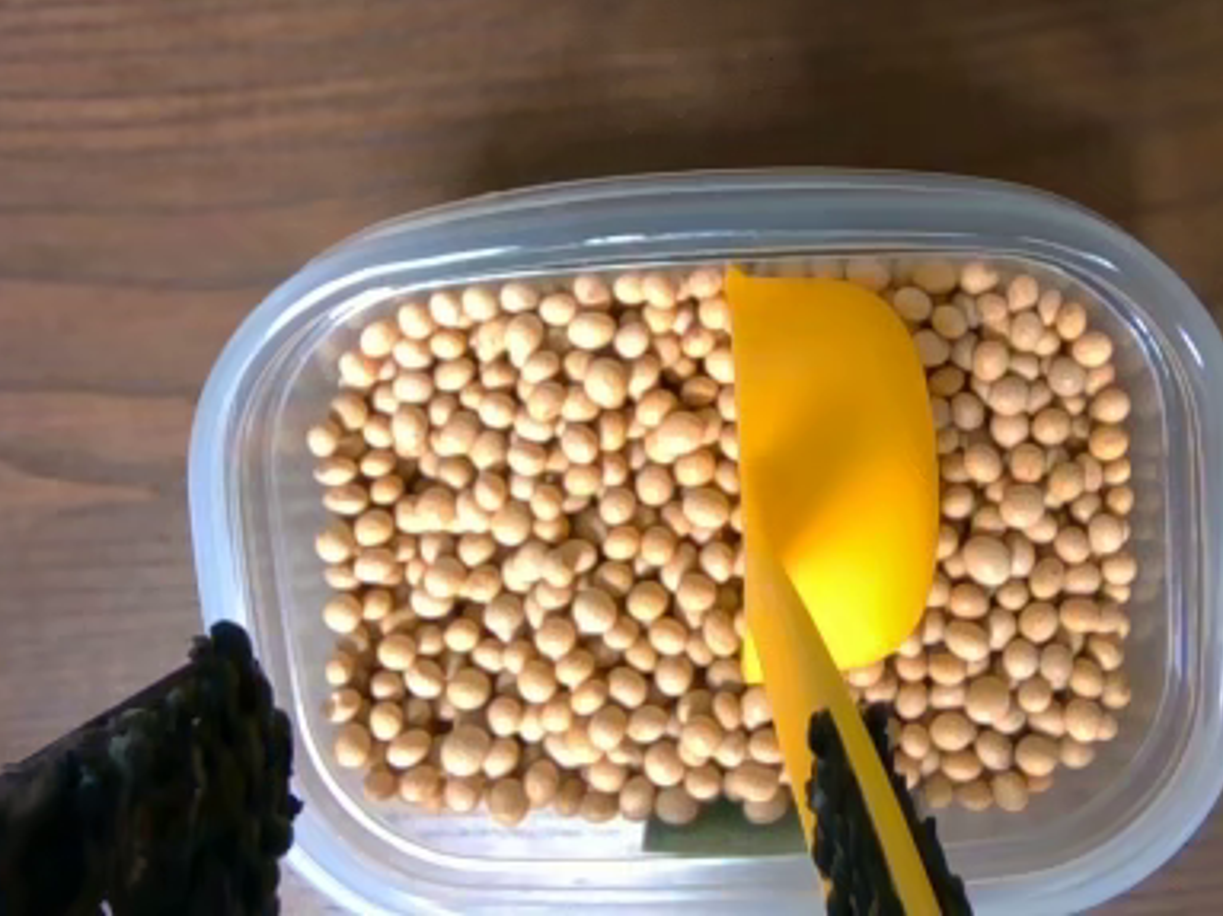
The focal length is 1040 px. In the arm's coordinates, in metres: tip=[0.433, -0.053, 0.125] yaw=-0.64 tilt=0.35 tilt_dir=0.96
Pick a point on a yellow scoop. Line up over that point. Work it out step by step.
Yellow scoop: at (831, 390)
Going straight down, the gripper lands at: (766, 575)
Gap right in the picture ~ 0.009 m
Gap up in the picture ~ 0.023 m
Picture right, in the arm's axes = (cos(yaw), sin(yaw)) = (cos(-0.64), sin(-0.64)) = (0.802, -0.597)
Picture up, in the arm's axes = (-sin(yaw), cos(yaw)) = (0.597, 0.802)
Move = gap right * picture right + gap up * picture up = 0.009 * (0.802, -0.597) + 0.023 * (0.597, 0.802) = (0.021, 0.013) m
Target = tip + move = (0.433, -0.053) + (0.021, 0.013) = (0.454, -0.040) m
Distance to move = sqrt(0.021**2 + 0.013**2) = 0.025 m
Lined up before the move (within 0.02 m)? 0.025 >= 0.02, so no
